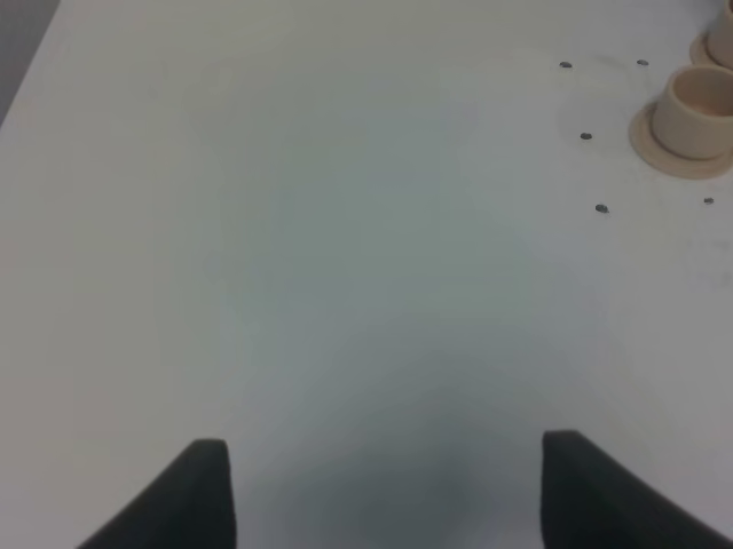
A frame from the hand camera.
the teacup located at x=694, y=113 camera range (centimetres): 36.4
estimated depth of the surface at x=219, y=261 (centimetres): 35.3
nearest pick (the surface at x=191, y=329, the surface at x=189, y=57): surface at x=191, y=329
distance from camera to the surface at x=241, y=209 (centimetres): 37.5
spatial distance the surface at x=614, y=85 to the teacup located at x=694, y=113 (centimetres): 9.2
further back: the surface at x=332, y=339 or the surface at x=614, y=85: surface at x=614, y=85
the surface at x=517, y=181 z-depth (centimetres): 39.3
